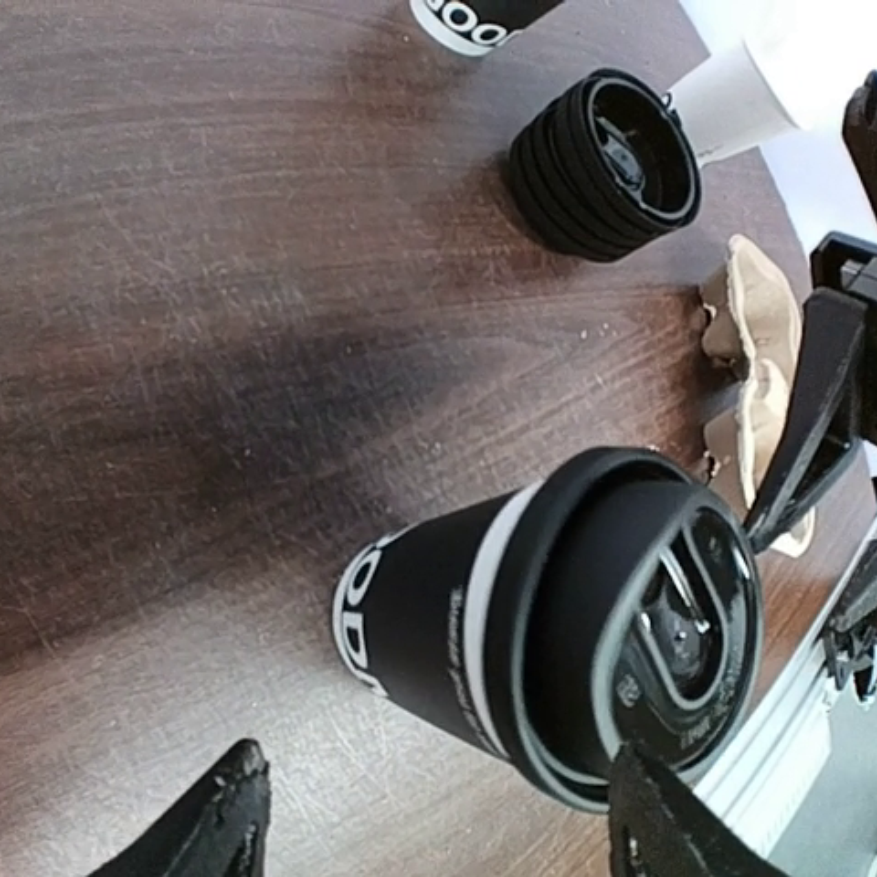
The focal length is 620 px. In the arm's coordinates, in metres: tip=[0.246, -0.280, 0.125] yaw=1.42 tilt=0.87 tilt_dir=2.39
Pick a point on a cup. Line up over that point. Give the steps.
Cup: pixel (570, 616)
Where the gripper would land: (241, 690)
Gap right in the image: about 0.025 m
Gap up in the image: about 0.027 m
Image right, in the arm's axes = (cos(yaw), sin(yaw)) = (cos(1.42), sin(1.42)) = (0.150, 0.989)
Image up, in the arm's axes = (-sin(yaw), cos(yaw)) = (-0.989, 0.150)
Move = gap right * image right + gap up * image up = 0.025 * (0.150, 0.989) + 0.027 * (-0.989, 0.150) = (-0.023, 0.029) m
Goal = tip + move = (0.246, -0.280) + (-0.023, 0.029) = (0.223, -0.251) m
Distance to move = sqrt((-0.023)^2 + 0.029^2) = 0.037 m
Lined up already (within 0.02 m)? 0.037 >= 0.02, so no
